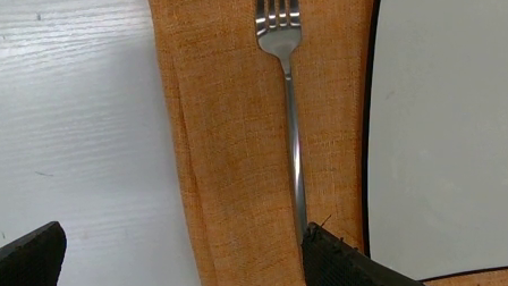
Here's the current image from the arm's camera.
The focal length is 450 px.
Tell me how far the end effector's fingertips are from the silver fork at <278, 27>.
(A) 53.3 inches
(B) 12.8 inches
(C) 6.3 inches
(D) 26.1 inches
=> C
